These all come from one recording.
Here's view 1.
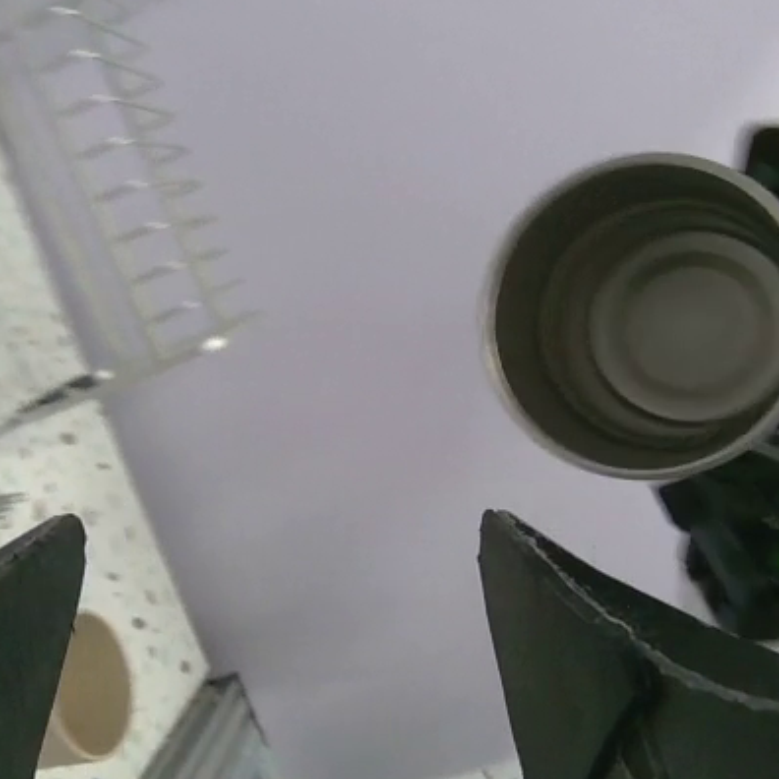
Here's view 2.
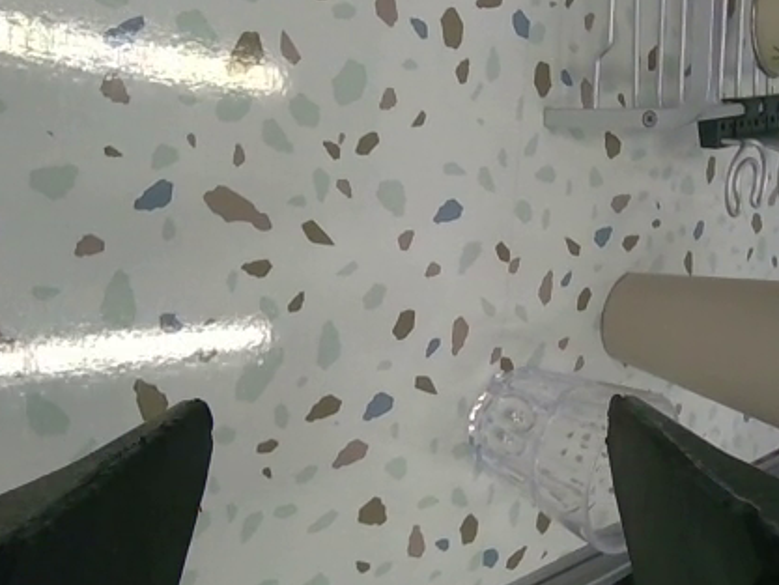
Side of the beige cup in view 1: left.
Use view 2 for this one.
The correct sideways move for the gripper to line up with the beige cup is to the right.
